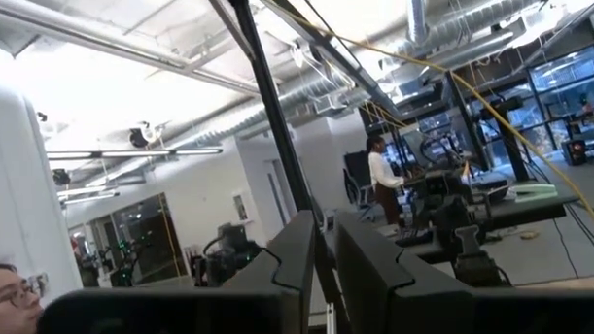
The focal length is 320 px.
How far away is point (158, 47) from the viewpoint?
3.12 m

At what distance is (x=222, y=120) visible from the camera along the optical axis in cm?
502.8

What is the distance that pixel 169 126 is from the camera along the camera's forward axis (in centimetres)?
505.3

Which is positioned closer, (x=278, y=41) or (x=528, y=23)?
(x=278, y=41)

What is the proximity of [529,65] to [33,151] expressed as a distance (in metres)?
6.47

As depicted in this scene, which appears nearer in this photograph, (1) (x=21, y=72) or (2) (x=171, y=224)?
(1) (x=21, y=72)

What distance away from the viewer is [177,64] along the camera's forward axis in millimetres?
3287

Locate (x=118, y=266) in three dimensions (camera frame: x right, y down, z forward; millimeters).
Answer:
(-3065, 1708, 5358)

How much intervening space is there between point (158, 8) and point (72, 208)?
441.1 cm

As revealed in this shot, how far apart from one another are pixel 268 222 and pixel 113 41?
3812 mm

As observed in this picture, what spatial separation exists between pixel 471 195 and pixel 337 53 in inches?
102.06

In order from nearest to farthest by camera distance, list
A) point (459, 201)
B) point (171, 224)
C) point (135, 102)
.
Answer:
1. point (459, 201)
2. point (135, 102)
3. point (171, 224)

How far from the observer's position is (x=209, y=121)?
16.685 feet

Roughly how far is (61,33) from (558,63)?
6371mm

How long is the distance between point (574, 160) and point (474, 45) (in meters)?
2.33

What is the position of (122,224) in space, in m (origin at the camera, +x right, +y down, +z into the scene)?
(-3.071, 1.016, 5.501)

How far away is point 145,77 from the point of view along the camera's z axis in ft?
11.51

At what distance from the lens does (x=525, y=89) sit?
4.99m

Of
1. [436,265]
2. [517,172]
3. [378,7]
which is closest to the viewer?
[436,265]

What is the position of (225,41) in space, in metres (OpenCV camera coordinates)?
(-0.754, -1.319, 3.302)

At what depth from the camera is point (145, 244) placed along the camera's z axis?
5.49 metres

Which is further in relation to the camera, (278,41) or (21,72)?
(278,41)

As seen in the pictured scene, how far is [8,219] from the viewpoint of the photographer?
218.8cm
